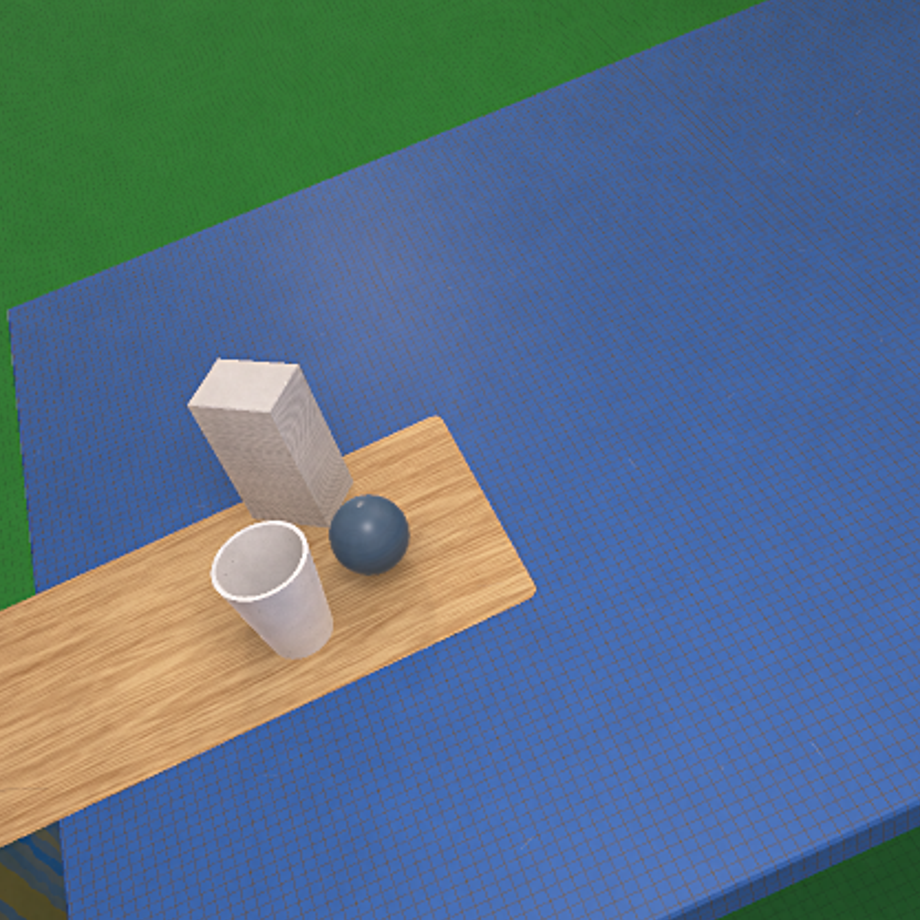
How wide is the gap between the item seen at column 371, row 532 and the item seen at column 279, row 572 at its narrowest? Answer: 2 centimetres
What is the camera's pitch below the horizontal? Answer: 44°
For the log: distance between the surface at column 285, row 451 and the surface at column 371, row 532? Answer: 9 centimetres
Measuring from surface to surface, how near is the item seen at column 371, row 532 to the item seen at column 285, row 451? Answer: 3 centimetres
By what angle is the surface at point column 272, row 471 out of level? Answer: 90°
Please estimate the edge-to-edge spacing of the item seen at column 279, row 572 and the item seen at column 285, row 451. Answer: 6 centimetres
